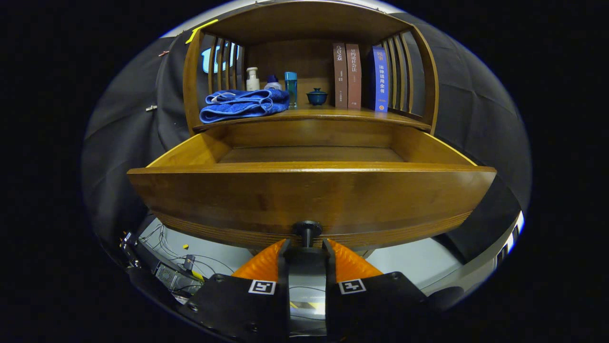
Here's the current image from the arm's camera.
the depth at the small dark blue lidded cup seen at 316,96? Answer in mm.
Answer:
roughly 422 mm
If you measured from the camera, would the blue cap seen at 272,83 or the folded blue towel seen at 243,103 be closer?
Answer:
the folded blue towel
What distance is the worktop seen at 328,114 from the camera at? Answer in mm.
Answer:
roughly 260 mm
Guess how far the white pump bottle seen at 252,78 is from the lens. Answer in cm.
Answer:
roughly 37.8 cm
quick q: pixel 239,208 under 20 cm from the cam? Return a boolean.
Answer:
true
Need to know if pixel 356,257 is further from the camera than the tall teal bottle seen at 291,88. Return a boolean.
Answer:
false
